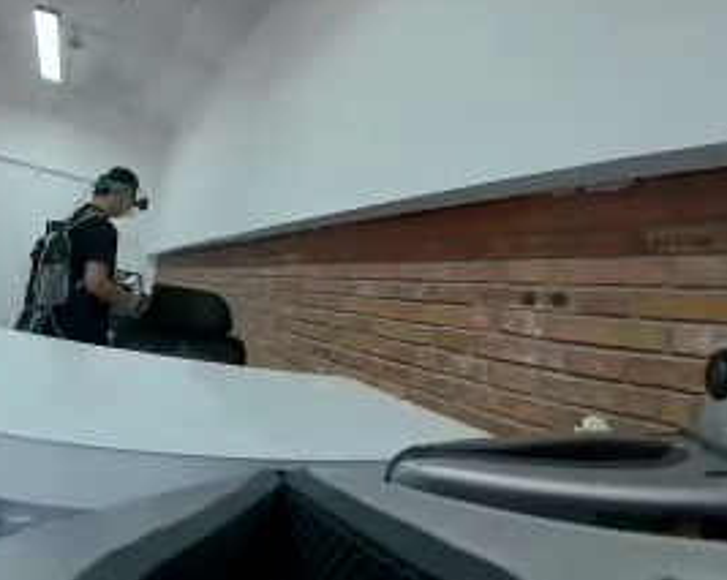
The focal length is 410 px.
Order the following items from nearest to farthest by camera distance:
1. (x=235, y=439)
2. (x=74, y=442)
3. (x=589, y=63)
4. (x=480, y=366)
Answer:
1. (x=74, y=442)
2. (x=235, y=439)
3. (x=589, y=63)
4. (x=480, y=366)

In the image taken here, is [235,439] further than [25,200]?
No

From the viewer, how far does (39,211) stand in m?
3.671

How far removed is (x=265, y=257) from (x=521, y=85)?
4.821 feet

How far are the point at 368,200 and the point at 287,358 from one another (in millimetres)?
796

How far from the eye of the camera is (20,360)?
23.7 cm

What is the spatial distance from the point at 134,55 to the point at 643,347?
432.2 cm

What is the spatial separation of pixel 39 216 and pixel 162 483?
5046 mm

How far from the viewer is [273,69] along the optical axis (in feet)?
6.815

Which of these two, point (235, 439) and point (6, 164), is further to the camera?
point (6, 164)

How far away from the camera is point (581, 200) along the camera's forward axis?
0.854 meters

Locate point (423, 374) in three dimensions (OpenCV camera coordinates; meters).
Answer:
(0.164, 0.227, 1.119)

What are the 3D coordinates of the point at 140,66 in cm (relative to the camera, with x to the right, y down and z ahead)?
(-215.2, -225.8, 336.5)

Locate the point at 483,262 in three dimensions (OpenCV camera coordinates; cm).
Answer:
(29.8, -6.6, 103.3)

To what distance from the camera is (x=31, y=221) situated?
361.4 centimetres

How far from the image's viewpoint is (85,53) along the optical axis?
3.086 metres

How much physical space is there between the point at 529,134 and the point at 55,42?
12.050ft

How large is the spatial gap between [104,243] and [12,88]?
156.11 inches

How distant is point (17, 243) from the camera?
352.4 cm

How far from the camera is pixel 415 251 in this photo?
122.1 cm

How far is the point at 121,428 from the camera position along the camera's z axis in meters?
0.177

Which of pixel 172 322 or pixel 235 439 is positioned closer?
pixel 235 439

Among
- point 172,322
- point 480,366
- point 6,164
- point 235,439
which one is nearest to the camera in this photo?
point 235,439
